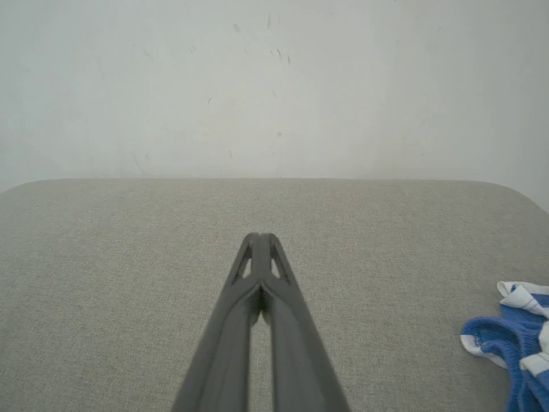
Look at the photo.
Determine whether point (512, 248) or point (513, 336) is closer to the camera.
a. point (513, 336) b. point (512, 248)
a
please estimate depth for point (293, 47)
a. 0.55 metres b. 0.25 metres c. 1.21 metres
a
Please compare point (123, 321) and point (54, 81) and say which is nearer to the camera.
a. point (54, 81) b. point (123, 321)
b
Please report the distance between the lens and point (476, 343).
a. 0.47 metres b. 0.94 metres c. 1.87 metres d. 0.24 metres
d
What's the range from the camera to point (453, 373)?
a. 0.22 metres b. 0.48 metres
a
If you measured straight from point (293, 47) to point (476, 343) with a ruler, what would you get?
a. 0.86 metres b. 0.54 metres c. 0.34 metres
b
